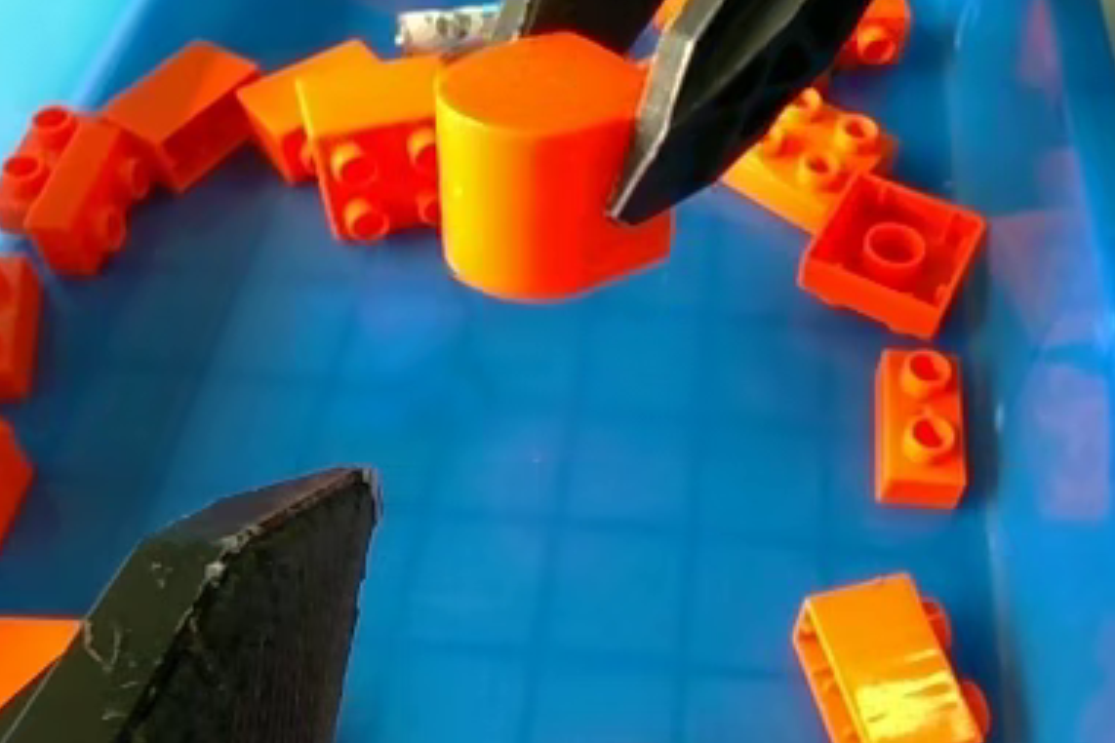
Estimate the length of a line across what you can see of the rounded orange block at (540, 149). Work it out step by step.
Actual span ~ 4.1 cm
Opposite edges: (518, 42), (570, 294)
Span in the image = sqrt((570 - 518)**2 + (294 - 42)**2) = 257 px
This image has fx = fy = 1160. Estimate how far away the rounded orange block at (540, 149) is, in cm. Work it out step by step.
Depth = focal length * actual span / span in the image = 1160 * 4.1 / 257 = 18.5 cm
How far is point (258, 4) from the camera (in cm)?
28.7
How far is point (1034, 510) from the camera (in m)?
0.195
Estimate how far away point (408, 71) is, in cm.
23.4
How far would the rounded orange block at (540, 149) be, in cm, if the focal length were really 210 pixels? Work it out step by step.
Depth = focal length * actual span / span in the image = 210 * 4.1 / 257 = 3.4 cm
